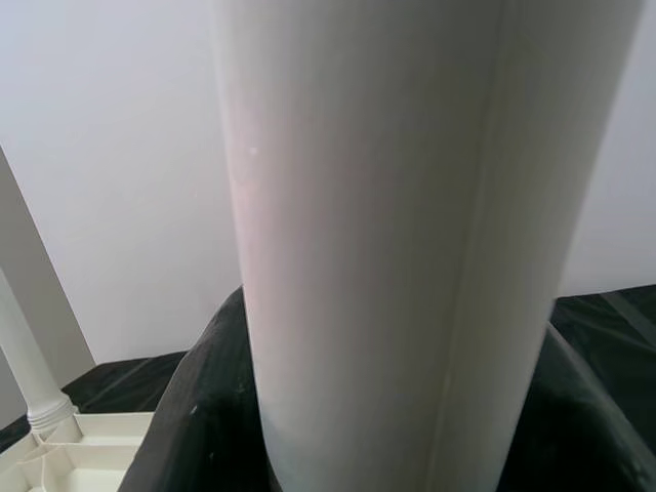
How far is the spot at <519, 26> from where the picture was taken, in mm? It's about 45 mm away.
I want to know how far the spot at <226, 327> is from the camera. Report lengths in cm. Estimated at 6.8 cm.
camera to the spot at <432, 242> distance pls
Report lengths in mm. Close to 53 mm.
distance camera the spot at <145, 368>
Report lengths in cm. Estimated at 68.3 cm.
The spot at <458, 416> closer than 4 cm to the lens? no
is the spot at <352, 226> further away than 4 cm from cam yes
